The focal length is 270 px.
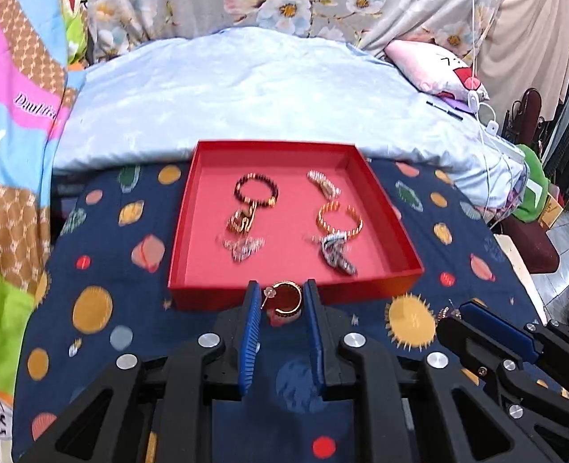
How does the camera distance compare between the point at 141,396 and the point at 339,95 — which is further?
the point at 339,95

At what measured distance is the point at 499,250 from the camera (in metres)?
0.35

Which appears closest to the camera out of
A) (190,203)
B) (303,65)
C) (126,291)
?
(126,291)

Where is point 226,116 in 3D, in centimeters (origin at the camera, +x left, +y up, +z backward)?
(10.3, 20.5, -45.2)

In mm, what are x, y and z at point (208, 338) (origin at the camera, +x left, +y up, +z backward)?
(24, -35, -81)

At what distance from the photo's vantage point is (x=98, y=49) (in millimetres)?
704

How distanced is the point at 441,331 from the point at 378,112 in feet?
1.87

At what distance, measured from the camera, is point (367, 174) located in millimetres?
367

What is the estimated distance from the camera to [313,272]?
0.30 metres

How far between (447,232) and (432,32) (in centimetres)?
107.5

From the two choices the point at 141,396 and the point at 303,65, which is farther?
the point at 303,65

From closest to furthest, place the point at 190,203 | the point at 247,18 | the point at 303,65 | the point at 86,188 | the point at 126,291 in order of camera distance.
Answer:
the point at 126,291, the point at 190,203, the point at 86,188, the point at 303,65, the point at 247,18

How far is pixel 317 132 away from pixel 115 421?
46.9cm

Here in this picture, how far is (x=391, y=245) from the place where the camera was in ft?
1.01

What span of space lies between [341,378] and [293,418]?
0.17 metres

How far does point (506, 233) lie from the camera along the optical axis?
2.878 feet

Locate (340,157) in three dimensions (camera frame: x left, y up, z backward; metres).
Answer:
(-0.090, 0.117, -0.419)

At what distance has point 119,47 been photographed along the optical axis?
2.562 feet

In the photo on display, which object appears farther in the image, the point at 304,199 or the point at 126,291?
the point at 304,199

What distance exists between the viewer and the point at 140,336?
8.76 inches

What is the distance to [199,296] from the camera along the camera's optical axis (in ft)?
0.74

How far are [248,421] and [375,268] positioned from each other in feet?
0.70

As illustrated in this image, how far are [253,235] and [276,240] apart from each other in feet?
0.09
